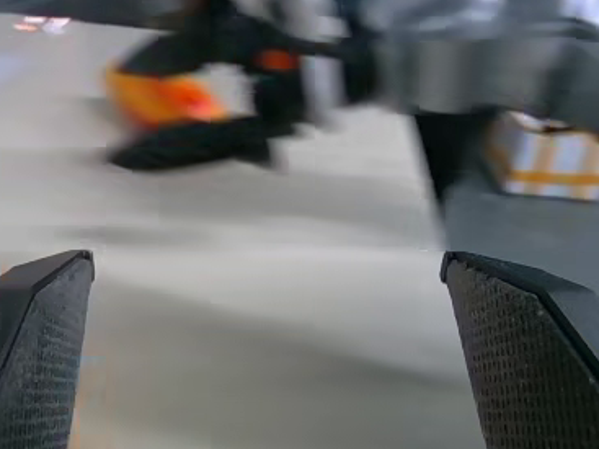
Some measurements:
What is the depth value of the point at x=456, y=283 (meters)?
0.104 meters

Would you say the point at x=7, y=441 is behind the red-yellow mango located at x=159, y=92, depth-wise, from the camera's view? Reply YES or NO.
NO

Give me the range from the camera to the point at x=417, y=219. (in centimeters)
47.0 centimeters

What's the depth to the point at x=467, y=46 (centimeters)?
31.2 centimeters

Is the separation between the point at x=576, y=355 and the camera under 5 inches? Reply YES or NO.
YES

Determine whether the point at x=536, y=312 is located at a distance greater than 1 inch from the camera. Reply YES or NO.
YES

